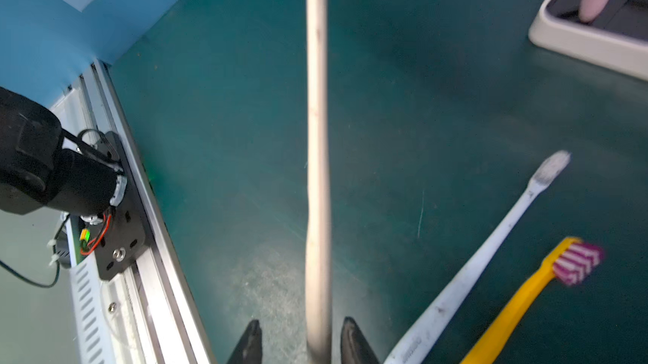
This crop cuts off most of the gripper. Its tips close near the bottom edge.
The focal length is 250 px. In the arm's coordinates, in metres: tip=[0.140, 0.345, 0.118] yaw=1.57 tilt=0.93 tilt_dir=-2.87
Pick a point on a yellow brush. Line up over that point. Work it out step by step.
Yellow brush: at (570, 262)
Spot straight below the gripper: (346, 325)
Offset right in the image ≈ 0.135 m
Offset up in the image ≈ 0.035 m
Image right, in the arm's axes = (cos(yaw), sin(yaw)) = (cos(1.57), sin(1.57)) = (0.001, 1.000)
Image up, in the arm's axes = (-sin(yaw), cos(yaw)) = (-1.000, 0.001)
Move = offset right · image right + offset up · image up = 0.135 · (0.001, 1.000) + 0.035 · (-1.000, 0.001) = (-0.035, 0.135) m
Target = tip + move = (0.140, 0.345) + (-0.035, 0.135) = (0.105, 0.480) m
Distance to move = √((-0.035)² + 0.135²) = 0.139 m
Lined up before the move (within 0.02 m)? 0.139 ≥ 0.02, so no
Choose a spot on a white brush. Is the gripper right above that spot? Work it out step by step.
White brush: at (412, 348)
Spot straight below the gripper: (346, 325)
Offset right in the image ≈ 0.043 m
Offset up in the image ≈ -0.011 m
Image right, in the arm's axes = (cos(yaw), sin(yaw)) = (cos(1.57), sin(1.57)) = (0.001, 1.000)
Image up, in the arm's axes = (-sin(yaw), cos(yaw)) = (-1.000, 0.001)
Move = offset right · image right + offset up · image up = 0.043 · (0.001, 1.000) + (-0.011) · (-1.000, 0.001) = (0.011, 0.043) m
Target = tip + move = (0.140, 0.345) + (0.011, 0.043) = (0.151, 0.388) m
Distance to move = √(0.011² + 0.043²) = 0.044 m
Lined up (within 0.02 m)? 0.044 ≥ 0.02, so no
